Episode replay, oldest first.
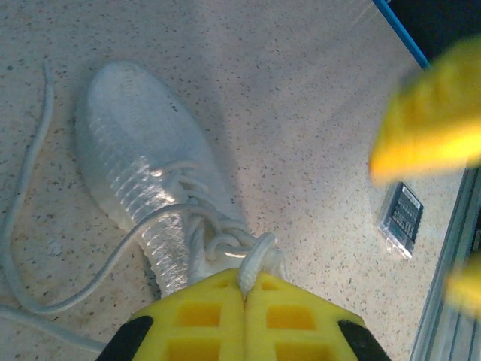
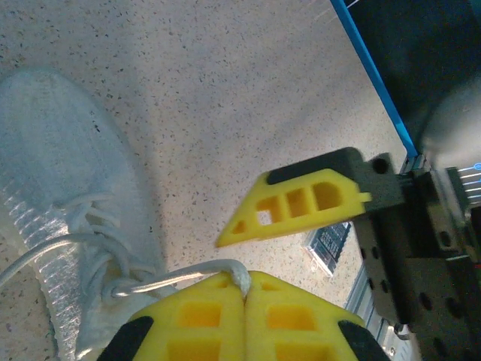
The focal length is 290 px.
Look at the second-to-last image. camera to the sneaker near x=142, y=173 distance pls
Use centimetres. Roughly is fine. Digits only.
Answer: 17
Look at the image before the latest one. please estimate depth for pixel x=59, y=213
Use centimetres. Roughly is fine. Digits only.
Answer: 18
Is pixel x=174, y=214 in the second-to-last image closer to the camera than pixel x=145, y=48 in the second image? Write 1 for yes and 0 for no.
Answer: 1
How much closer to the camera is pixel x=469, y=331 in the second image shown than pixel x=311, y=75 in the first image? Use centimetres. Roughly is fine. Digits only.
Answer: 27
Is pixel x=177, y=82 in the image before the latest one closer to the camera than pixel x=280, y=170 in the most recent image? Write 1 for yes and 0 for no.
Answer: 0
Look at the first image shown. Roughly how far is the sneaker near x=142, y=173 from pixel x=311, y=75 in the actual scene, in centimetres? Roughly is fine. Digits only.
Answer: 27
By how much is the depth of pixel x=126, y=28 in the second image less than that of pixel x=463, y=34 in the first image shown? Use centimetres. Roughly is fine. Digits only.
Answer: 30
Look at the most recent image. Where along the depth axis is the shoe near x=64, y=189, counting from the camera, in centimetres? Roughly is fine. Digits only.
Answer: 17
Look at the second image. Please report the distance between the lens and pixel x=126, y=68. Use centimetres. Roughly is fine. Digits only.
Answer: 25
